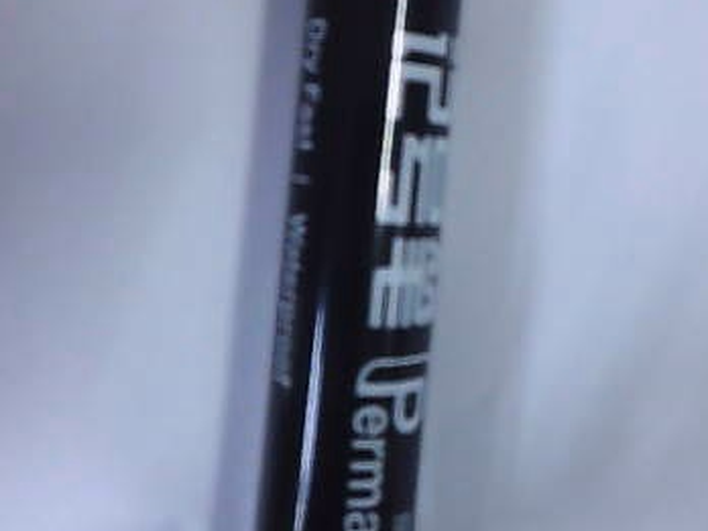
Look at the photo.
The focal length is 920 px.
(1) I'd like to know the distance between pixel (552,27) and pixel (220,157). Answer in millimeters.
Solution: About 41 millimeters, straight-line.
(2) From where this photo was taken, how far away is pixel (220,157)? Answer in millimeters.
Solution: I'd estimate 108 millimeters.
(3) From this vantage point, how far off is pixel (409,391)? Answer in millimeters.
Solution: The camera is 95 millimeters from pixel (409,391).
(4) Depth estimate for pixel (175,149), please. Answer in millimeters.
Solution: 109 millimeters, roughly.
